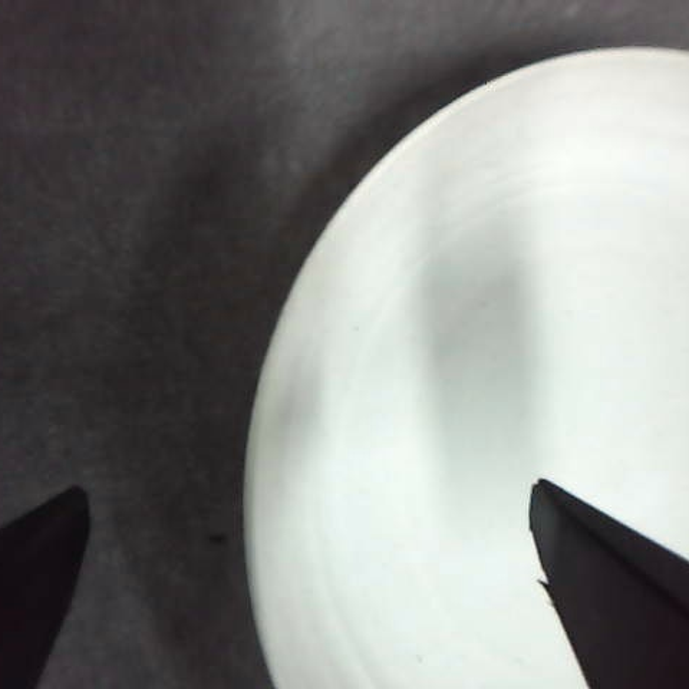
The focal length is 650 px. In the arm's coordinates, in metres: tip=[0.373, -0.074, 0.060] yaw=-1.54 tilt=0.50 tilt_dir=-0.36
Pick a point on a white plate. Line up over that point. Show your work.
White plate: pixel (526, 305)
Going straight down, the gripper lands at: (299, 490)
Error right in the picture ≈ 0.062 m
Error up in the picture ≈ 0.044 m
Picture right, in the arm's axes = (cos(yaw), sin(yaw)) = (cos(-1.54), sin(-1.54)) = (0.031, -1.000)
Picture up, in the arm's axes = (-sin(yaw), cos(yaw)) = (1.000, 0.031)
Move = error right · picture right + error up · picture up = 0.062 · (0.031, -1.000) + 0.044 · (1.000, 0.031) = (0.046, -0.061) m
Goal = tip + move = (0.373, -0.074) + (0.046, -0.061) = (0.419, -0.135) m
Length of the move = √(0.046² + (-0.061)²) = 0.076 m
Lined up before moving (within 0.02 m)? 0.076 ≥ 0.02, so no
